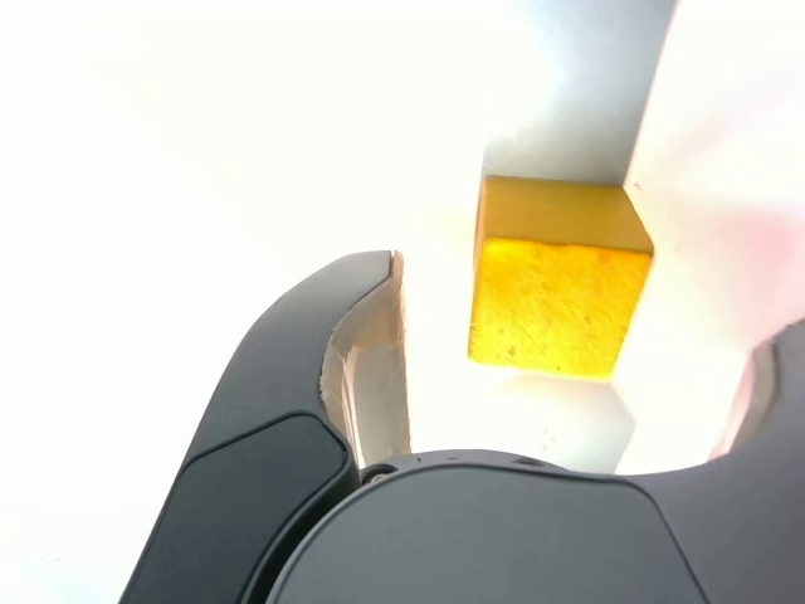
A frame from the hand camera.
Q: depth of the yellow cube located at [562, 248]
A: 10.9 cm, roughly.
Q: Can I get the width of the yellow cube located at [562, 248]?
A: 3.8 cm or so.
